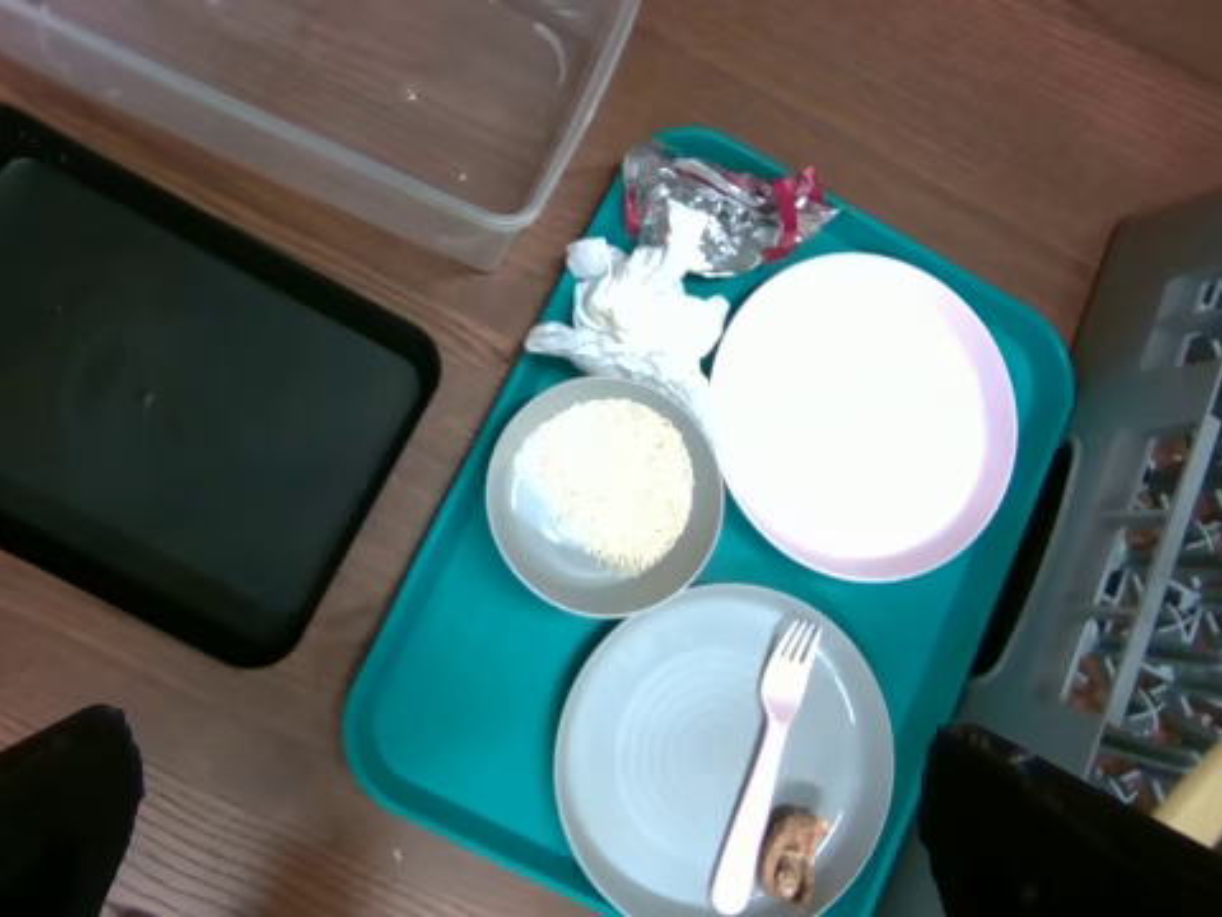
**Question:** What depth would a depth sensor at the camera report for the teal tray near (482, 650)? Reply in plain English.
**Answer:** The teal tray near (482, 650) sits about 44.0 cm away.

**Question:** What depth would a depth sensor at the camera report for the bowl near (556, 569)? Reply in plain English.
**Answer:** The bowl near (556, 569) sits about 43.8 cm away.

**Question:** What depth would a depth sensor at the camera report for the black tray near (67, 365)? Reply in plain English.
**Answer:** The black tray near (67, 365) sits about 42.6 cm away.

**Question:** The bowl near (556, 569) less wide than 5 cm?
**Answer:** no

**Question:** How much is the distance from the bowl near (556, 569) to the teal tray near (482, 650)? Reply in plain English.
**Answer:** Around 5.9 cm, point to point.

